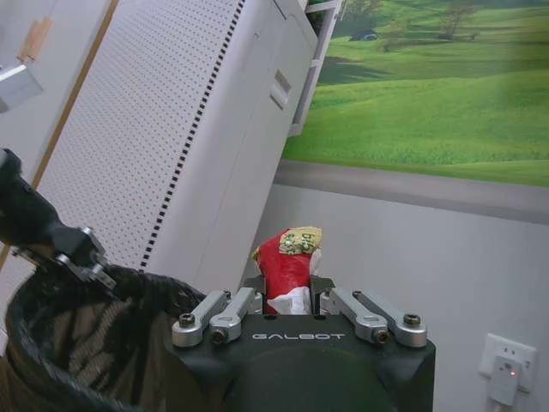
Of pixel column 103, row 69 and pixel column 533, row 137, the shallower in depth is pixel column 533, row 137.
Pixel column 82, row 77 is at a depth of 96 centimetres.
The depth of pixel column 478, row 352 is 71 centimetres.
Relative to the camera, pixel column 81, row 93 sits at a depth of 94 centimetres.
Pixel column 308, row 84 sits 116 centimetres from the camera.
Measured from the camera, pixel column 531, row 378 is 65 centimetres away.
